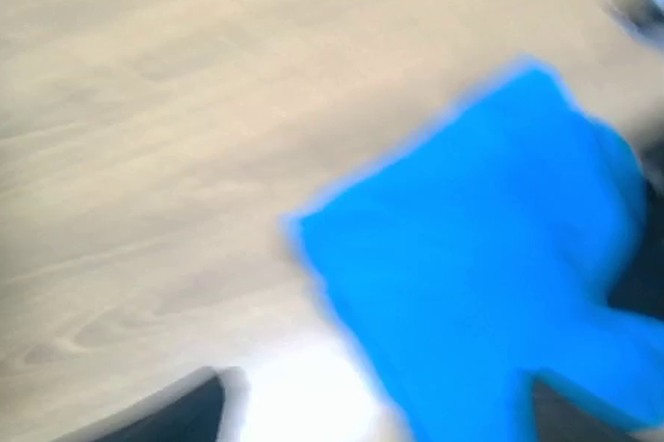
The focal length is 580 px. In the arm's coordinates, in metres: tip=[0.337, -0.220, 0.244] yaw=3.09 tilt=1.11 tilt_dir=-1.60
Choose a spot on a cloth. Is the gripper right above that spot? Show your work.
Cloth: at (469, 257)
Where the gripper would land: (401, 420)
Offset right in the picture ≈ 0.046 m
Offset up in the picture ≈ 0.105 m
Picture right, in the arm's axes = (cos(yaw), sin(yaw)) = (cos(3.09), sin(3.09)) = (-0.999, 0.052)
Picture up, in the arm's axes = (-sin(yaw), cos(yaw)) = (-0.052, -0.999)
Move = offset right × picture right + offset up × picture up = 0.046 × (-0.999, 0.052) + 0.105 × (-0.052, -0.999) = (-0.051, -0.103) m
Goal = tip + move = (0.337, -0.220) + (-0.051, -0.103) = (0.286, -0.323) m
Distance to move = √((-0.051)² + (-0.103)²) = 0.115 m
Lined up (within 0.02 m)? 0.115 ≥ 0.02, so no
